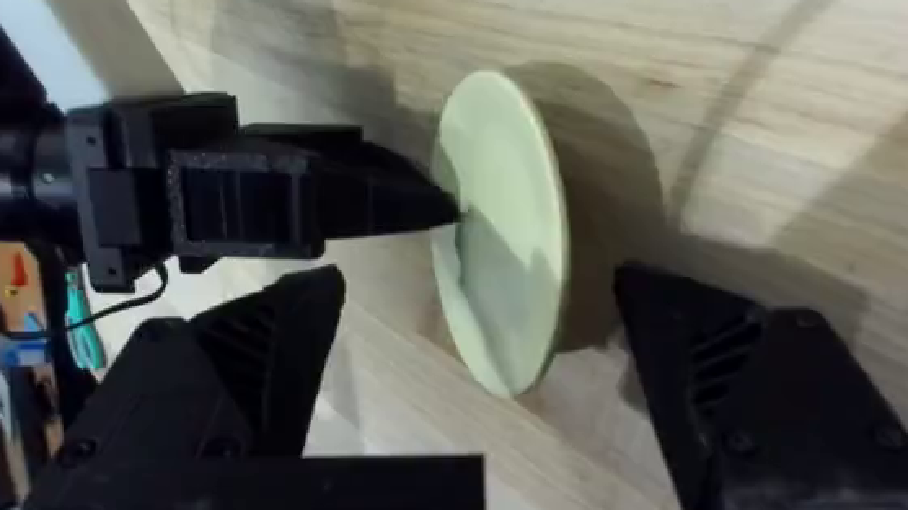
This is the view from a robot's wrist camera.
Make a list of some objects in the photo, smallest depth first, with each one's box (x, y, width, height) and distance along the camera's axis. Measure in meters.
- teal plastic tool: [65, 270, 41, 100], 0.687 m
- red plastic object: [10, 253, 18, 34], 1.142 m

